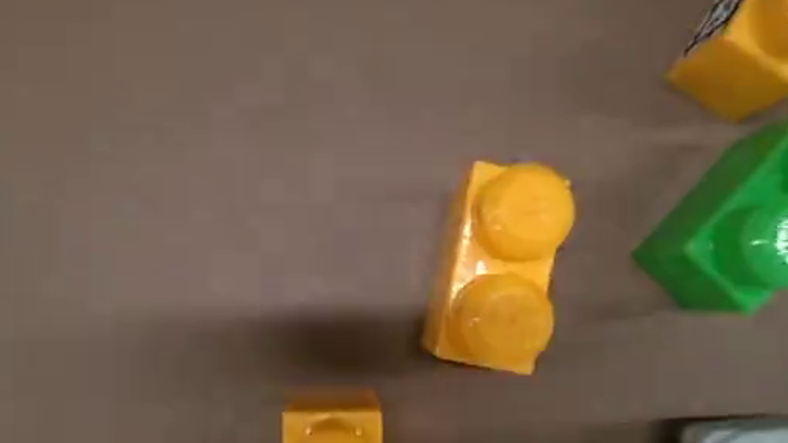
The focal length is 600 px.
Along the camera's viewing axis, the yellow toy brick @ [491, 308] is 16.5 cm out.
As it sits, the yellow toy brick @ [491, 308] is 5.5 cm tall.
